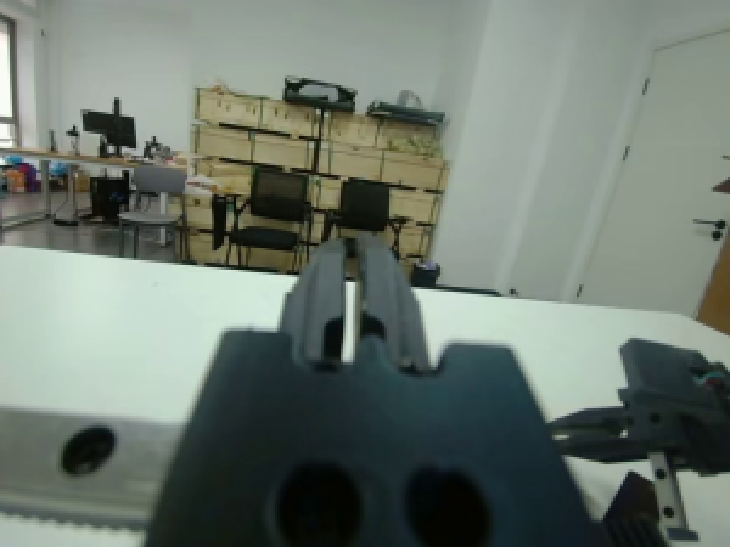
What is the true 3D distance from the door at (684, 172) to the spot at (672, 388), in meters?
2.52
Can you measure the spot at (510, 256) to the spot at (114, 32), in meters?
4.62
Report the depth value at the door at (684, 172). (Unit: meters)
1.90
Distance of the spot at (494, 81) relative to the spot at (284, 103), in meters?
1.60
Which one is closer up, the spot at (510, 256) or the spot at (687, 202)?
spot at (687, 202)
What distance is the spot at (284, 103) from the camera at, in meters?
2.74
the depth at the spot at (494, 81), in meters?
2.42
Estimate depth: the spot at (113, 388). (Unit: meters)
0.30
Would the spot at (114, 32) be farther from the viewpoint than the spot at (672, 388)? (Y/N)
Y
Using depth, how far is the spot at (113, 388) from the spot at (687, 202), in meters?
2.73
